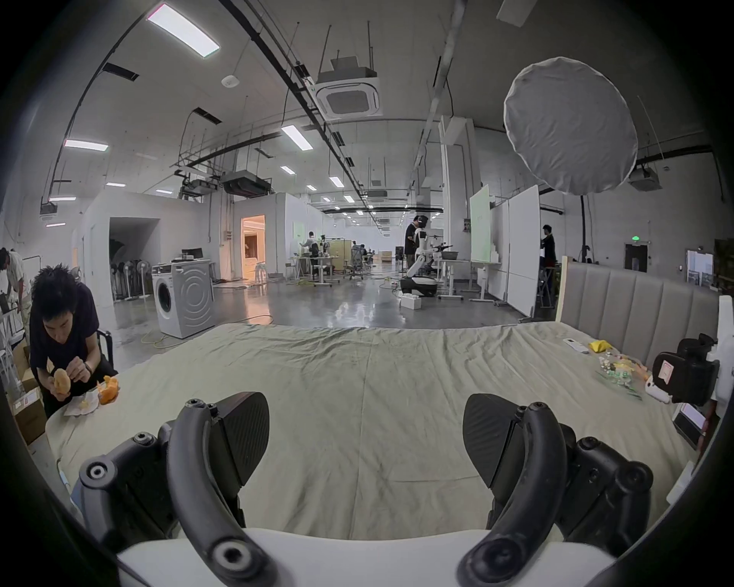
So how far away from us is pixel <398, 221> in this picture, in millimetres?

About 7232 mm.

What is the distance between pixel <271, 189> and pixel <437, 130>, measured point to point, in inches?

About 230.1 in.

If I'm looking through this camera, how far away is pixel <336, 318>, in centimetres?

About 301.2 cm.

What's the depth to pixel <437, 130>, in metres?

About 5.132 m.

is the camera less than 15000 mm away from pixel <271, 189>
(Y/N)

Y.

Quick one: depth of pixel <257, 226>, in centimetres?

About 687.1 cm.

